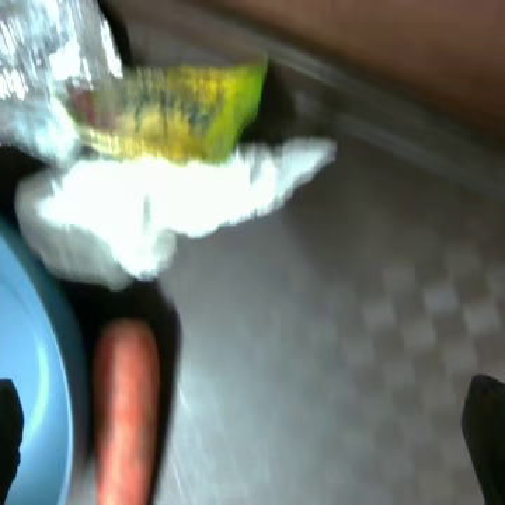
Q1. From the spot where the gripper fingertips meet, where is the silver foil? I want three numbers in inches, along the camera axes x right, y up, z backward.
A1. (-3.0, 4.7, -3.8)

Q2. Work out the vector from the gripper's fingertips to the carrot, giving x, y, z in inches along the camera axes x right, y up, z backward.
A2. (-1.7, -0.7, -3.6)

